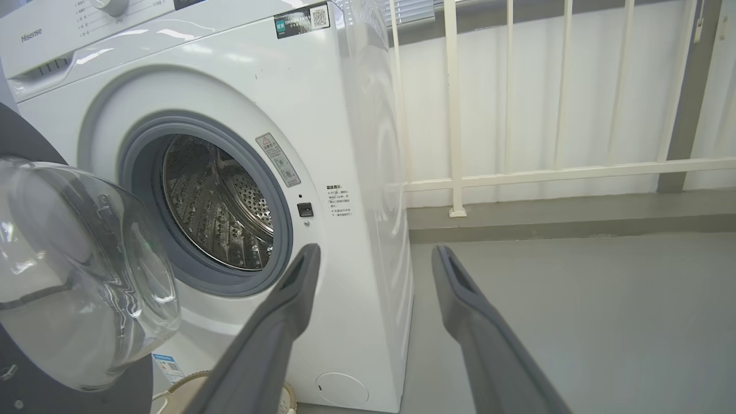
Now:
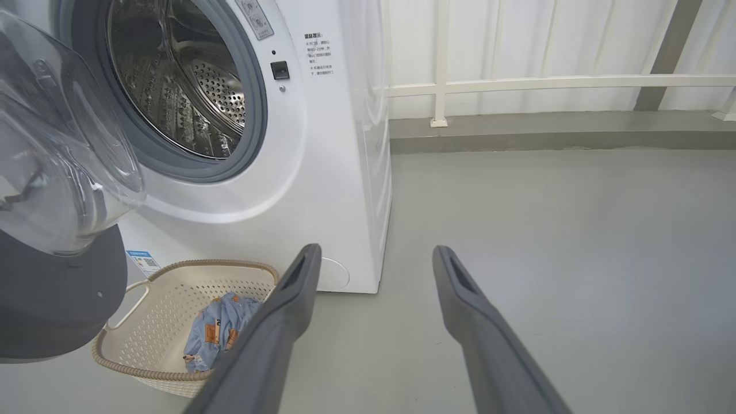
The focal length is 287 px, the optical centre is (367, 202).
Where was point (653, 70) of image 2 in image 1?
[669, 157]
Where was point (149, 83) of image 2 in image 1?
[194, 197]
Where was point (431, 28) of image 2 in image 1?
[444, 130]
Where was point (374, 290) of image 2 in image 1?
[395, 408]
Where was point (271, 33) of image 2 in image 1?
[299, 182]
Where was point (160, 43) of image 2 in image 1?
[208, 163]
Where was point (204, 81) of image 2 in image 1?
[243, 192]
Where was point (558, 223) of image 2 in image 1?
[592, 327]
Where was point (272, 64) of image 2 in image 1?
[299, 205]
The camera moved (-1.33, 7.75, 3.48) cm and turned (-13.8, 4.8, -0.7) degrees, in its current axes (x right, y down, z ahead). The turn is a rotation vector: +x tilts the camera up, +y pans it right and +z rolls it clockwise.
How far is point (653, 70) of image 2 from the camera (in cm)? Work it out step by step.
In image 1: (669, 157)
Lens distortion: too large to triangulate
Depth by eye: about 95.7 cm
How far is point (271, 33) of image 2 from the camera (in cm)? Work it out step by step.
In image 1: (299, 182)
Lens distortion: small
Corrected for the turn = (299, 182) rotated by (13.8, -4.8, 0.7) degrees = (270, 107)
Disparity in y = 107 - 33 = 74 px
Pixels from centre = 107 - 202 = -95 px
Depth = (focal length * move down - pixels from centre * move ahead) / disparity = (287 * 7.75 - (-95) * 3.48) / 74 = (2224.25 - (-330.6)) / 74 = 2554.85 / 74 = 34.5 cm
